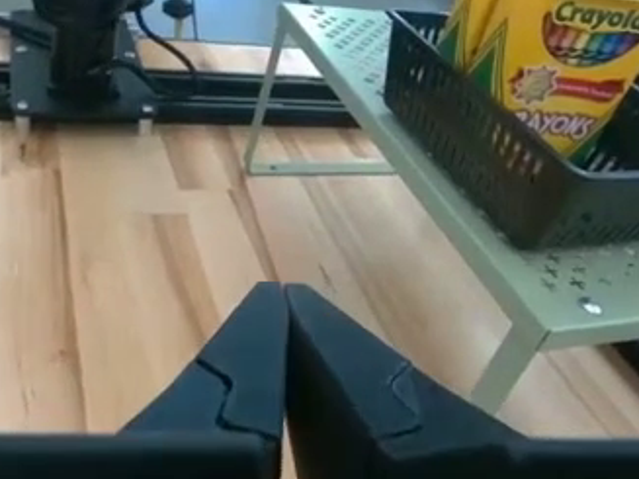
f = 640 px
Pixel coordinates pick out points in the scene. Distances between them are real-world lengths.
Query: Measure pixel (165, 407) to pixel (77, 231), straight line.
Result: 40.8cm
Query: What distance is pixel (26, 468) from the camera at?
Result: 3.3cm
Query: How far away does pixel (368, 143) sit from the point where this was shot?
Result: 65.2cm
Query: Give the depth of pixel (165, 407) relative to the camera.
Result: 6.3cm
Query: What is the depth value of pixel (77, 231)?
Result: 43.9cm
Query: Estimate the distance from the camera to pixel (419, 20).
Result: 35.3cm
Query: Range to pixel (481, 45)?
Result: 30.9cm
